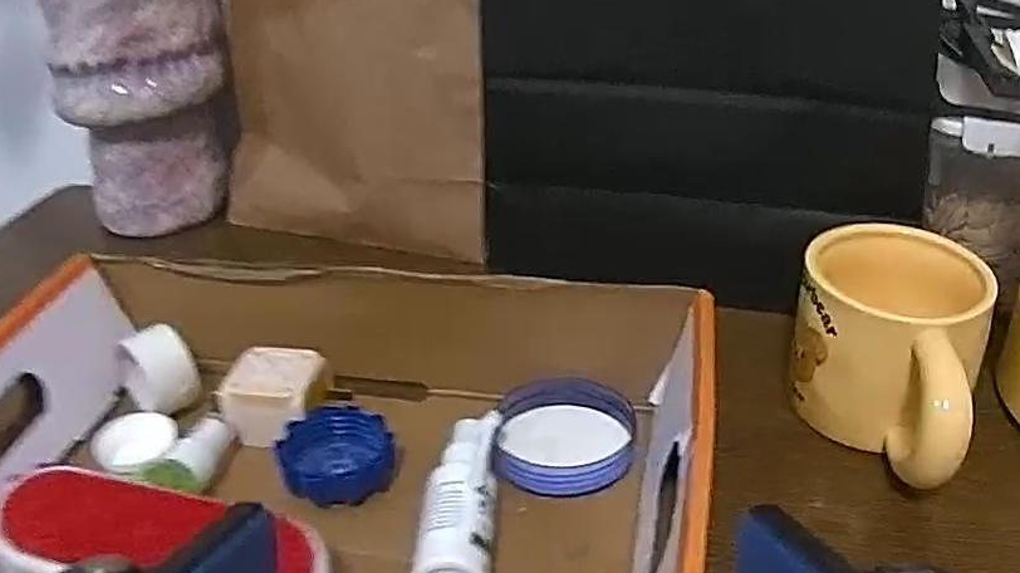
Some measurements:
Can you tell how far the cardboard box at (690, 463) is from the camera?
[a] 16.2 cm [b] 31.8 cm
[b]
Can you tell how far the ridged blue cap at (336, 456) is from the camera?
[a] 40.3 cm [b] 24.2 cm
[a]
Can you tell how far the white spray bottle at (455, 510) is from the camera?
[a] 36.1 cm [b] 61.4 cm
[a]
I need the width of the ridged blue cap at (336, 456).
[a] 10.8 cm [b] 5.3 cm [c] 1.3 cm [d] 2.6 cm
[b]
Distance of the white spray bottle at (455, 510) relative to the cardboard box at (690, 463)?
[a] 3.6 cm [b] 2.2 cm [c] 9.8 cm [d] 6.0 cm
[c]
